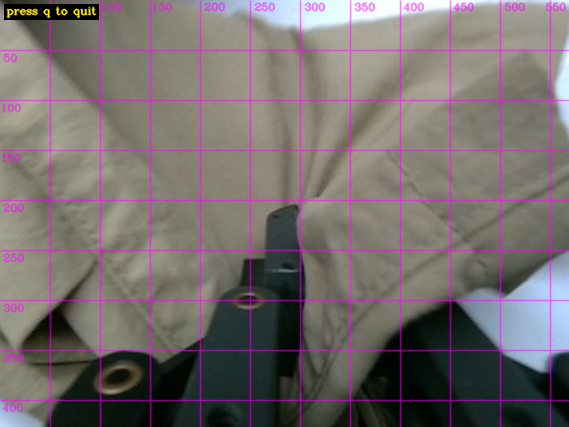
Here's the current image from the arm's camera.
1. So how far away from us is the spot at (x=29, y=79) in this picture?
0.110 m
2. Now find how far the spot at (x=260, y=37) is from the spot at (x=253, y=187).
0.077 m
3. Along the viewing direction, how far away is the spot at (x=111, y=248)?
0.098 m
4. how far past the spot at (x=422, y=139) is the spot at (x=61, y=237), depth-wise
0.031 m
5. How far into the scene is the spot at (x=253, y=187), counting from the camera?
0.138 m
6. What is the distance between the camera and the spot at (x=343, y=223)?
0.075 m
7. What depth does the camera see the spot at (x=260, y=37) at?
0.172 m
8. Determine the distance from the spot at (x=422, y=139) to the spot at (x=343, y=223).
0.021 m
